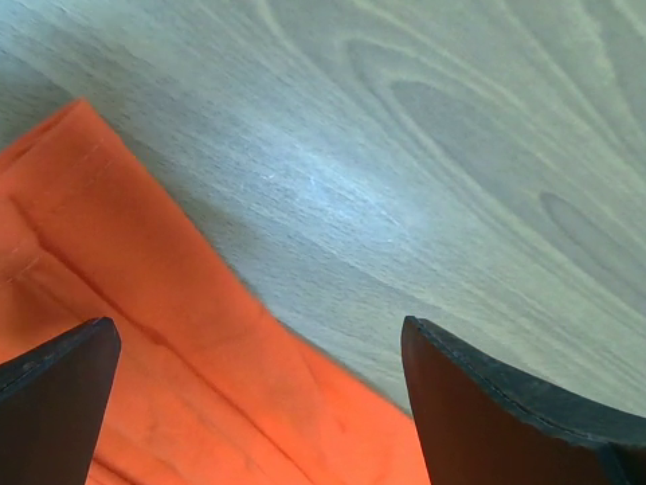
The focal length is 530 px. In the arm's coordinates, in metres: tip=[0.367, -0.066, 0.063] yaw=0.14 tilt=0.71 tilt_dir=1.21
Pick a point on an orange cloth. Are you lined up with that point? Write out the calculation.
Orange cloth: at (250, 465)
Going straight down, the gripper lands at: (215, 284)
Error right in the picture ≈ 0.013 m
Error up in the picture ≈ -0.084 m
Picture right, in the arm's axes = (cos(yaw), sin(yaw)) = (cos(0.14), sin(0.14)) = (0.990, 0.140)
Picture up, in the arm's axes = (-sin(yaw), cos(yaw)) = (-0.140, 0.990)
Move = error right × picture right + error up × picture up = 0.013 × (0.990, 0.140) + (-0.084) × (-0.140, 0.990) = (0.025, -0.081) m
New position = tip + move = (0.367, -0.066) + (0.025, -0.081) = (0.392, -0.147) m
Distance to move = √(0.025² + (-0.081)²) = 0.085 m
Lined up (within 0.02 m)? 0.085 ≥ 0.02, so no
